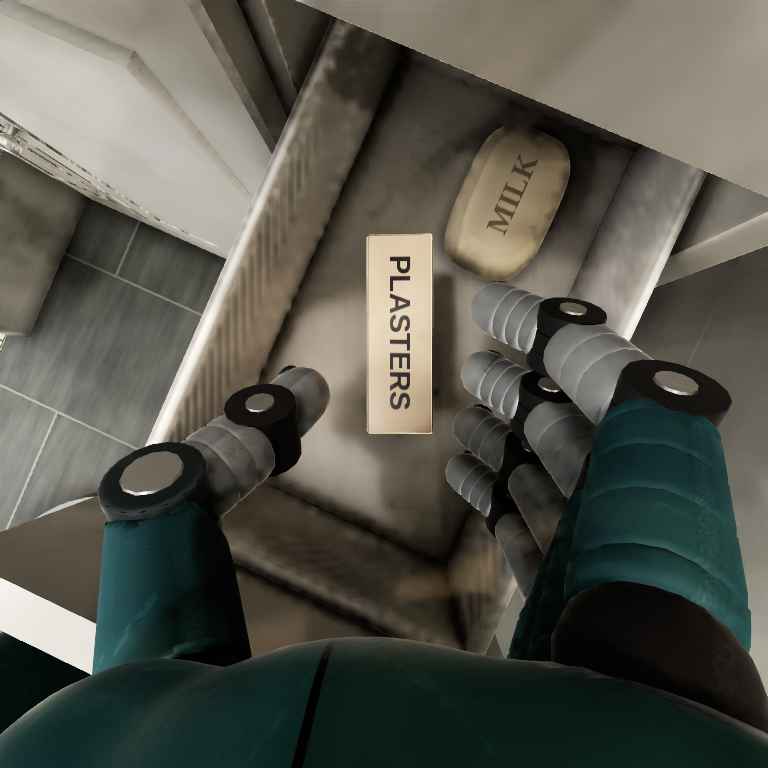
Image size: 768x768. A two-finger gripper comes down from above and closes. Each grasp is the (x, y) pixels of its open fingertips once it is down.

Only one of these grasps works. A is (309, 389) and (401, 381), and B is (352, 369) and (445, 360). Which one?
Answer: B

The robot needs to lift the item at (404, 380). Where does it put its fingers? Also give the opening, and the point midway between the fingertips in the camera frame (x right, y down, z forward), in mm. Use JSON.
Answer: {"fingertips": [[347, 341], [451, 341]], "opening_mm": 46, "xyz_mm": [7, -19, 184]}

